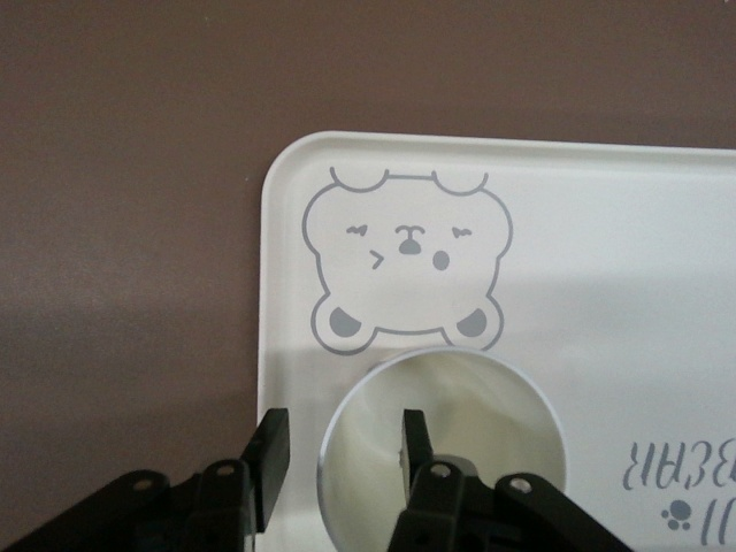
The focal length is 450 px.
Nearer to camera: pixel x=83, y=370, or pixel x=562, y=520?
pixel x=562, y=520
Distance from camera to pixel x=418, y=453: does it exceed 30 cm?
nope
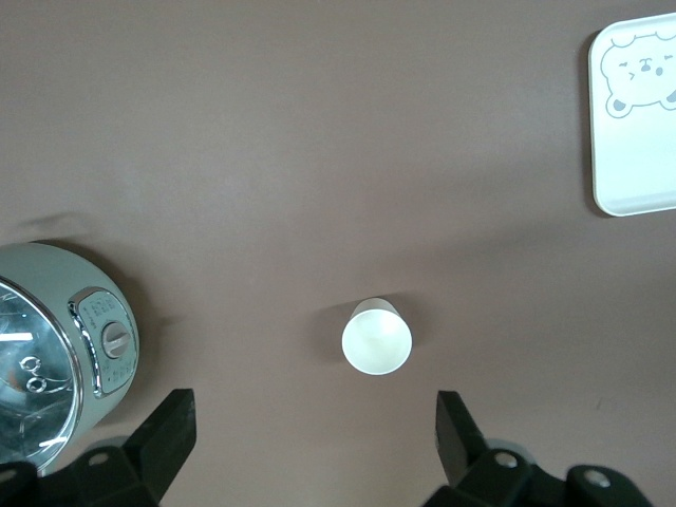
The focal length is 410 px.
Nearer to camera: pixel x=179, y=117, or pixel x=68, y=343?
pixel x=68, y=343
Distance from camera to pixel x=131, y=427: does it exceed 45 cm?
yep
